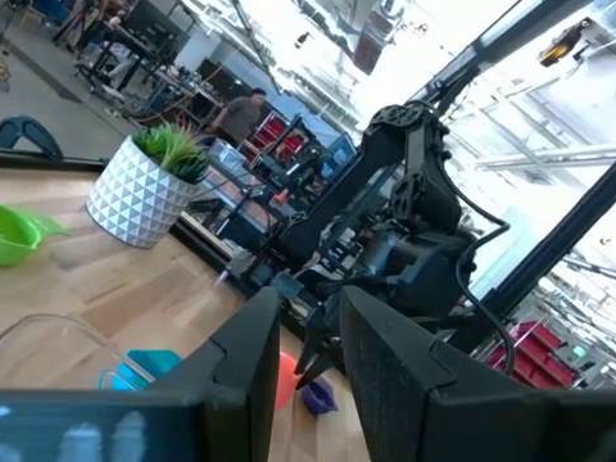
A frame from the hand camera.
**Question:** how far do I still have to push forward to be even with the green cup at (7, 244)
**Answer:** About 25 centimetres.

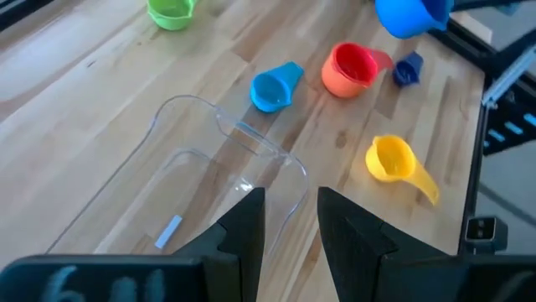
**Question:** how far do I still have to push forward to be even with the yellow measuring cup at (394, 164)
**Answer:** About 31 centimetres.

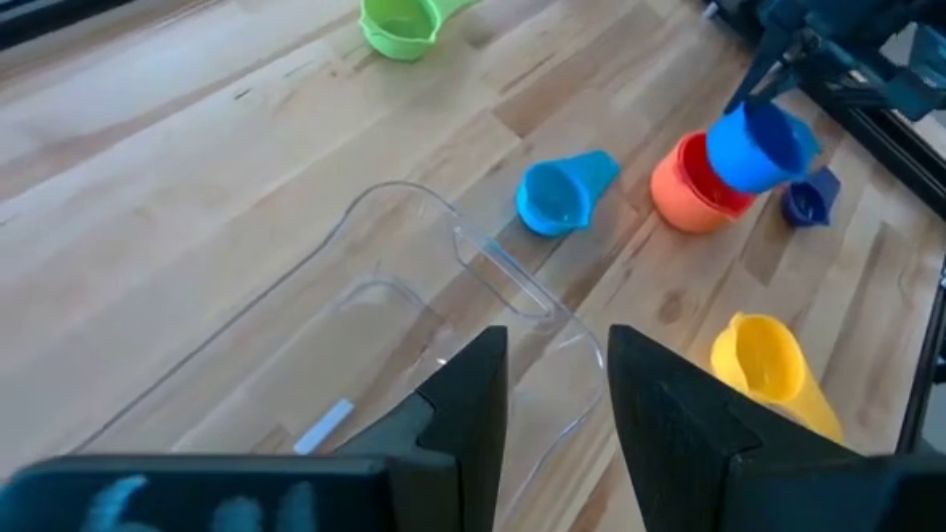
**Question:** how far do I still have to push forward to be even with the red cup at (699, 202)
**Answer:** About 34 centimetres.

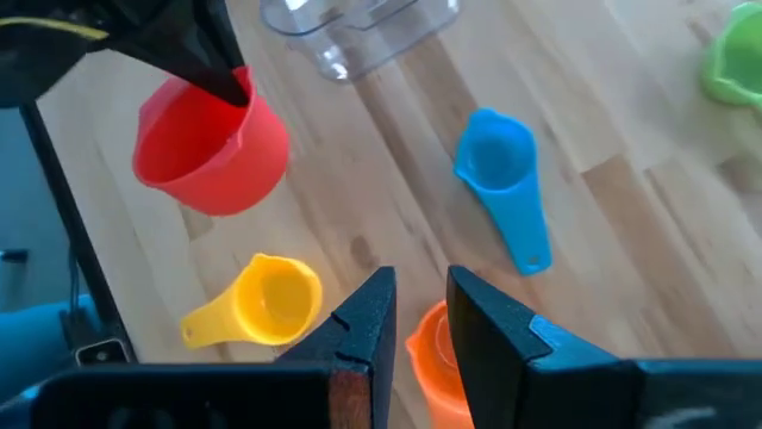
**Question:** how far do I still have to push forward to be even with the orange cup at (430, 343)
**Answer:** About 14 centimetres.

